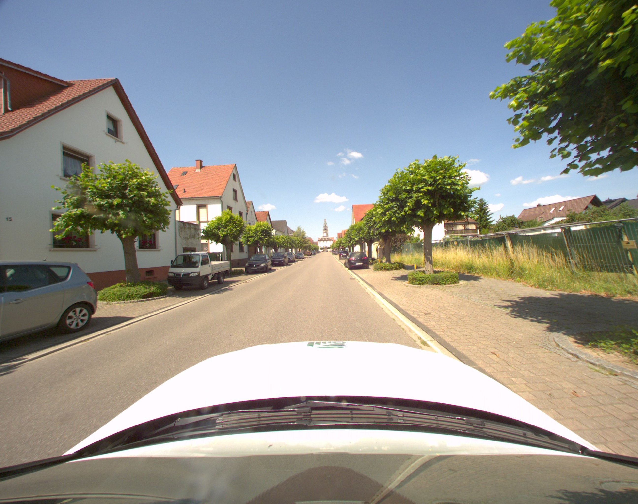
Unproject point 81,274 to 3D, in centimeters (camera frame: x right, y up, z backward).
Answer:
(-558, -53, -551)

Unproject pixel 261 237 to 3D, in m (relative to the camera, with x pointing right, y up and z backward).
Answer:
(-6.77, 1.38, -26.04)

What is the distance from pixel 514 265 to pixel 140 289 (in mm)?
14257

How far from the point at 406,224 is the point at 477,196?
249 cm

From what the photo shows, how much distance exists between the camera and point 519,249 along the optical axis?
942cm

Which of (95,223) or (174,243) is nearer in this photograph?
(95,223)

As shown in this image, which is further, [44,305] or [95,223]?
[95,223]

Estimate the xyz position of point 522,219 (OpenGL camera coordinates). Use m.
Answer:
(42.20, 6.42, -50.54)

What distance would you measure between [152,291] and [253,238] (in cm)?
1682

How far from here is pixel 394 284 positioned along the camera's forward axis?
33.3 feet

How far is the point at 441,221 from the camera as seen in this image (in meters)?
10.2

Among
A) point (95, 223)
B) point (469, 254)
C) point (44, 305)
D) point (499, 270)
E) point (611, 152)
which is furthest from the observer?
point (469, 254)

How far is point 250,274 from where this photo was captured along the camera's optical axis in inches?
744

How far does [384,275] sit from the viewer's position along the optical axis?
1393cm

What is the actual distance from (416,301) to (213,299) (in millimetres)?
6895

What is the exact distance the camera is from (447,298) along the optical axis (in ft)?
22.8

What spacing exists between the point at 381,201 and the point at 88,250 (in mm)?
13074

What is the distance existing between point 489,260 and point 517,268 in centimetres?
183

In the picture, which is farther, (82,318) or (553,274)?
(553,274)

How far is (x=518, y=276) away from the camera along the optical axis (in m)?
9.18

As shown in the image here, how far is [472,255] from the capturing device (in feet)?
39.3

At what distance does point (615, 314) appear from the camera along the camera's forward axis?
4.56 m

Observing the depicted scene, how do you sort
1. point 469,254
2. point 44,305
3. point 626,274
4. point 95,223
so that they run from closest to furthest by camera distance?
point 44,305 < point 626,274 < point 95,223 < point 469,254
